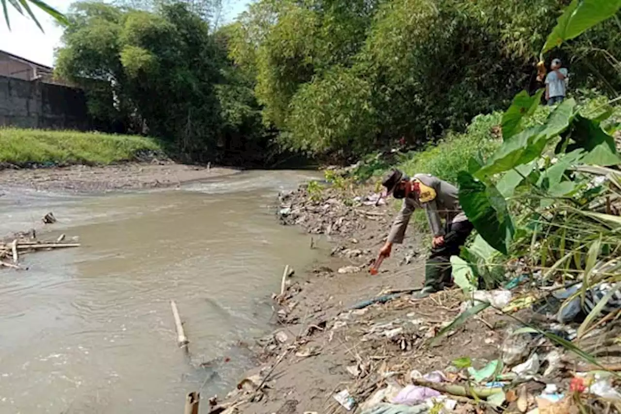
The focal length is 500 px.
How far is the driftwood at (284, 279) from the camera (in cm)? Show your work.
Endpoints: (287, 264), (281, 294)
Actual size ≈ 37.2 cm
Apparent size = sqrt((287 - 281)^2 + (294 - 264)^2) = 31 px
Distance from the camera = focal length * actual size / apparent size = 500 * 37.2 / 31 = 600.0 cm
